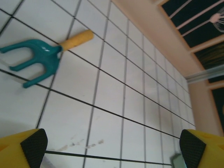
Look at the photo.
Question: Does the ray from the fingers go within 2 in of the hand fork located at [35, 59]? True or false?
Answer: false

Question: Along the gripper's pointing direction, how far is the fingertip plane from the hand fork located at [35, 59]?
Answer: 161 mm or so.

